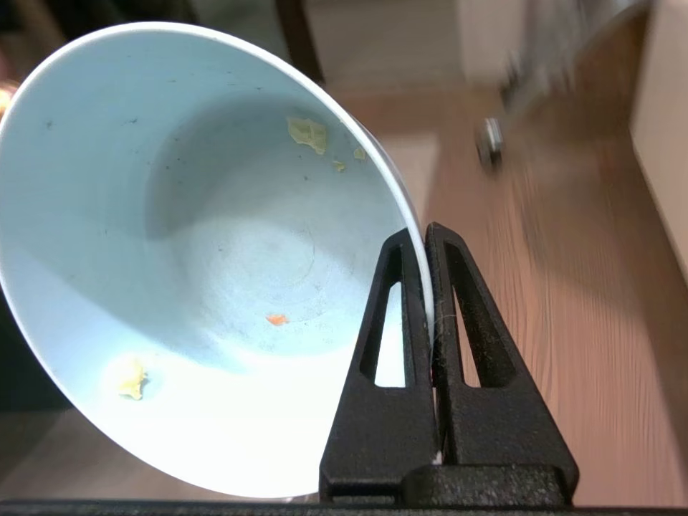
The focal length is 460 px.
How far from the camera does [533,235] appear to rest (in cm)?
108.6

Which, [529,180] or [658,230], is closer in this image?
[658,230]

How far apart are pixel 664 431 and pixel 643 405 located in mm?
48

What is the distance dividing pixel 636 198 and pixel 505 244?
38.1cm

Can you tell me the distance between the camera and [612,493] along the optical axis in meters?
0.610

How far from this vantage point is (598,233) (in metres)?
1.042

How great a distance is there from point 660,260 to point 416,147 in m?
0.628

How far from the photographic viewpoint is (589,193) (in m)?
1.172

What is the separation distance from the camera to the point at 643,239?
39.19 inches

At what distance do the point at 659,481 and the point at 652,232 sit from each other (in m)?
0.608

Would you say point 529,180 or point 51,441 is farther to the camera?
point 529,180

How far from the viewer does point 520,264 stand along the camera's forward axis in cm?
101.2

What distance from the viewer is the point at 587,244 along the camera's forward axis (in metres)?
1.019

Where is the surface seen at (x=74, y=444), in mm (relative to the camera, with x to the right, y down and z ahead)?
(-473, 329, 853)

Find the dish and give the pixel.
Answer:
(190, 258)

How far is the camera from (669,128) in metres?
0.776

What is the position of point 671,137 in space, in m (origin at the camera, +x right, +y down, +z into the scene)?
(0.583, -0.216, 0.779)

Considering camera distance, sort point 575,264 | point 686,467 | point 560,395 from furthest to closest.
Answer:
point 575,264 > point 560,395 > point 686,467
